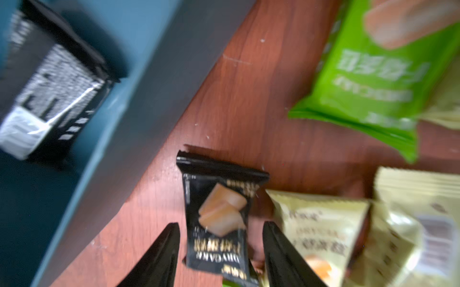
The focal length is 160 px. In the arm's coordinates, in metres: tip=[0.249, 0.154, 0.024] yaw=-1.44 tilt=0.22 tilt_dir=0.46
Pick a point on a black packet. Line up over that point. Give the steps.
Black packet: at (216, 218)
Where the gripper would land: (225, 233)
Offset right in the picture ≈ -0.005 m
Offset up in the picture ≈ 0.010 m
Picture right, in the arm's axes = (cos(yaw), sin(yaw)) = (cos(-1.44), sin(-1.44)) = (0.130, -0.991)
Picture up, in the arm's axes = (-sin(yaw), cos(yaw)) = (0.991, 0.130)
Move = offset right × picture right + offset up × picture up = -0.005 × (0.130, -0.991) + 0.010 × (0.991, 0.130) = (0.009, 0.006) m
Goal = tip + move = (0.249, 0.154) + (0.009, 0.006) = (0.258, 0.160) m
Distance to move = √(0.009² + 0.006²) = 0.011 m
Lined up already (within 0.02 m)? 0.011 < 0.02, so yes
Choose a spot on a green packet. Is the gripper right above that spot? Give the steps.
Green packet: at (373, 82)
Where the gripper would land: (225, 233)
Offset right in the picture ≈ 0.060 m
Offset up in the picture ≈ 0.079 m
Picture right, in the arm's axes = (cos(yaw), sin(yaw)) = (cos(-1.44), sin(-1.44)) = (0.130, -0.991)
Picture up, in the arm's axes = (-sin(yaw), cos(yaw)) = (0.991, 0.130)
Move = offset right × picture right + offset up × picture up = 0.060 × (0.130, -0.991) + 0.079 × (0.991, 0.130) = (0.086, -0.049) m
Goal = tip + move = (0.249, 0.154) + (0.086, -0.049) = (0.335, 0.105) m
Distance to move = √(0.086² + (-0.049)²) = 0.099 m
Lined up (within 0.02 m)? 0.099 ≥ 0.02, so no
